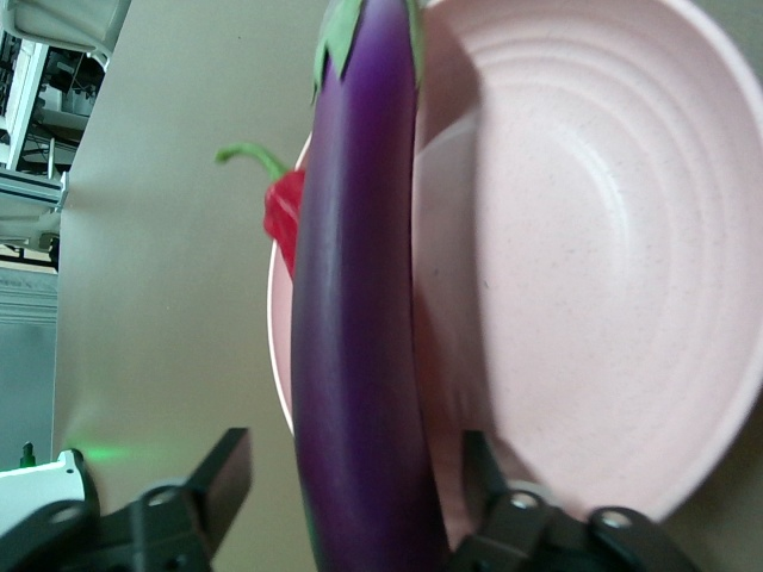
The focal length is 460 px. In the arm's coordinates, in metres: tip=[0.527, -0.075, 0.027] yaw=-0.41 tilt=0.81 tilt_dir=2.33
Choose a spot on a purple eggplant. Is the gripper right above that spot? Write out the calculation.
Purple eggplant: pixel (372, 505)
Going straight down, the gripper lands at: (410, 456)
Offset right in the picture ≈ 0.038 m (as if seen from straight overhead; perspective puts the point's pixel left of the landing spot)
Offset up in the picture ≈ -0.002 m
Picture right, in the arm's axes = (cos(yaw), sin(yaw)) = (cos(-0.41), sin(-0.41)) = (0.917, -0.399)
Picture up, in the arm's axes = (-sin(yaw), cos(yaw)) = (0.399, 0.917)
Move = offset right × picture right + offset up × picture up = 0.038 × (0.917, -0.399) + (-0.002) × (0.399, 0.917) = (0.034, -0.017) m
Target = tip + move = (0.527, -0.075) + (0.034, -0.017) = (0.561, -0.092) m
Distance to move = √(0.034² + (-0.017)²) = 0.038 m
Lined up (within 0.02 m)? 0.038 ≥ 0.02, so no
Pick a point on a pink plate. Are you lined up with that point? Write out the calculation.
Pink plate: pixel (589, 169)
Going straight down, the gripper lands at: (410, 456)
Offset right in the picture ≈ 0.081 m
Offset up in the picture ≈ 0.094 m
Picture right, in the arm's axes = (cos(yaw), sin(yaw)) = (cos(-0.41), sin(-0.41)) = (0.917, -0.399)
Picture up, in the arm's axes = (-sin(yaw), cos(yaw)) = (0.399, 0.917)
Move = offset right × picture right + offset up × picture up = 0.081 × (0.917, -0.399) + 0.094 × (0.399, 0.917) = (0.112, 0.054) m
Target = tip + move = (0.527, -0.075) + (0.112, 0.054) = (0.639, -0.021) m
Distance to move = √(0.112² + 0.054²) = 0.124 m
Lined up (within 0.02 m)? 0.124 ≥ 0.02, so no
